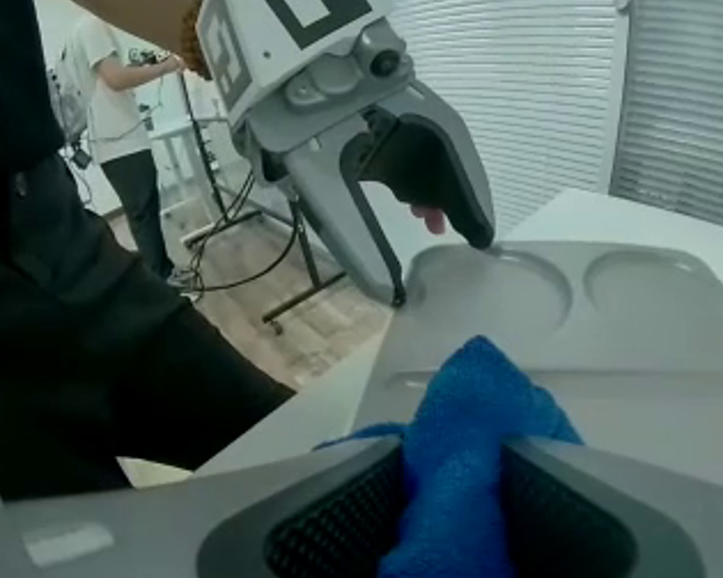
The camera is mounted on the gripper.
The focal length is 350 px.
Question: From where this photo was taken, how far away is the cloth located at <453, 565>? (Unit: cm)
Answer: 7.1 centimetres.

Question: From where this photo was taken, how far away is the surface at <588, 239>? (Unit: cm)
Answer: 34.3 centimetres.

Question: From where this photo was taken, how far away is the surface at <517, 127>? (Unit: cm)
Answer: 75.9 centimetres.

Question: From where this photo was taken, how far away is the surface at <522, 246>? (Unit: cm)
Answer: 19.6 centimetres.

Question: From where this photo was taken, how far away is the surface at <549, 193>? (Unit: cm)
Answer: 78.0 centimetres.

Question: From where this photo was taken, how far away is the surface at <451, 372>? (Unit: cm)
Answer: 10.9 centimetres.

